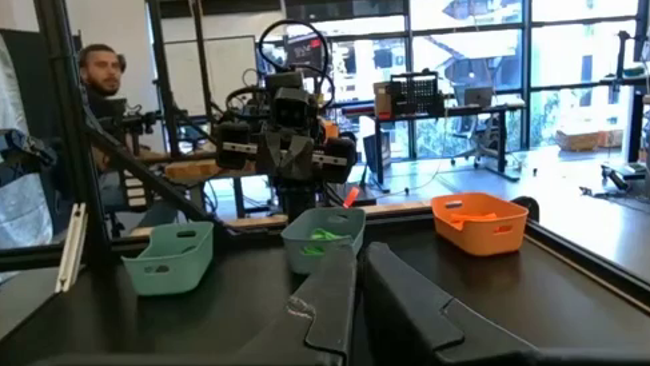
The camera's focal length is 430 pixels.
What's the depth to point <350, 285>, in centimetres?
8.1 centimetres
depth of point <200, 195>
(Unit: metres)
1.808 metres
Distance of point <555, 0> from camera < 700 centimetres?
yes
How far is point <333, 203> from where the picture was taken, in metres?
0.783 metres
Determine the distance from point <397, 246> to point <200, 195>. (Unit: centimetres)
126.8 centimetres
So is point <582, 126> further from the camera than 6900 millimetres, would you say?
no
